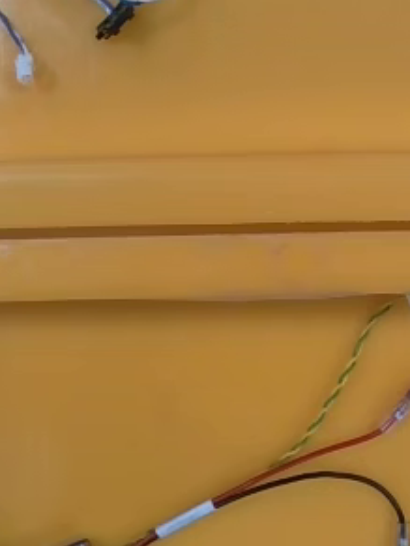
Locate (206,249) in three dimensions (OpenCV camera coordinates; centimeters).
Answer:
(0.1, -0.5, 18.0)

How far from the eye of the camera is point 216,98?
9.41 inches

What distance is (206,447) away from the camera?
251 mm

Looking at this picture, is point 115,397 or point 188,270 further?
point 115,397

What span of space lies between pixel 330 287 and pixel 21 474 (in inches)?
5.55

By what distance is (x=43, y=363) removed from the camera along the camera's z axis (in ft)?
0.831

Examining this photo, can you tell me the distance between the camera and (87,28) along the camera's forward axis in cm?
24.1

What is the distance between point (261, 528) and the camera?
0.252 metres

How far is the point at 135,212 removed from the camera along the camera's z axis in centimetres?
18.1

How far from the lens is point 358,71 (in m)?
0.234

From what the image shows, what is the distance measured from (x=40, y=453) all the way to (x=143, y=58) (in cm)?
13.5

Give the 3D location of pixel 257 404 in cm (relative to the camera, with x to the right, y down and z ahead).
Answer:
(1.8, 4.5, 24.8)

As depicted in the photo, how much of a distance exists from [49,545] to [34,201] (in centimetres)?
13.8

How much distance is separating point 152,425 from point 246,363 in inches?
1.53

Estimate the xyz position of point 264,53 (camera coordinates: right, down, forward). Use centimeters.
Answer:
(1.9, -6.7, 23.6)

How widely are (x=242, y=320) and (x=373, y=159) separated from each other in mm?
86

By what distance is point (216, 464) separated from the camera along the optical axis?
251 millimetres

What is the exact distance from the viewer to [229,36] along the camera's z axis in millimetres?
237

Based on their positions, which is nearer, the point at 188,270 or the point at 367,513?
the point at 188,270

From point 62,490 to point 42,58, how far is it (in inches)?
5.62
